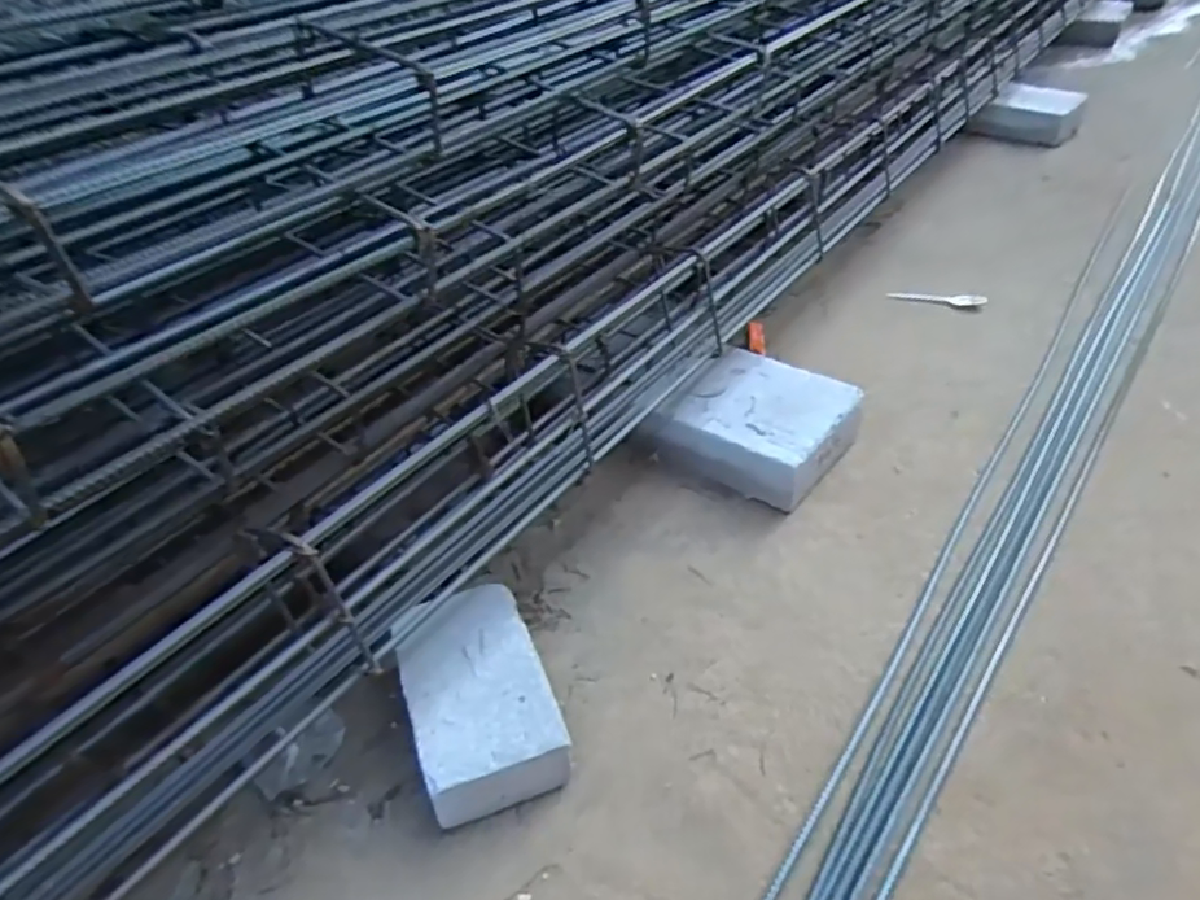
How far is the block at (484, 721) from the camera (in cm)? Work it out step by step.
Edge pixels: (446, 600), (518, 802)
Physical size parallel to the image plane ≈ 20.6 cm
Apparent size = sqrt((518 - 446)^2 + (802 - 600)^2) = 214 px
Focal length ≈ 770 px
Depth = focal length * physical size / apparent size = 770 * 20.6 / 214 = 74.1 cm
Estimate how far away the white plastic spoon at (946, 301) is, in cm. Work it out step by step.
Edge pixels: (887, 297), (987, 300)
Physical size parallel to the image plane ≈ 17.4 cm
Apparent size = sqrt((987 - 887)^2 + (300 - 297)^2) = 100 px
Depth = focal length * physical size / apparent size = 770 * 17.4 / 100 = 134.0 cm
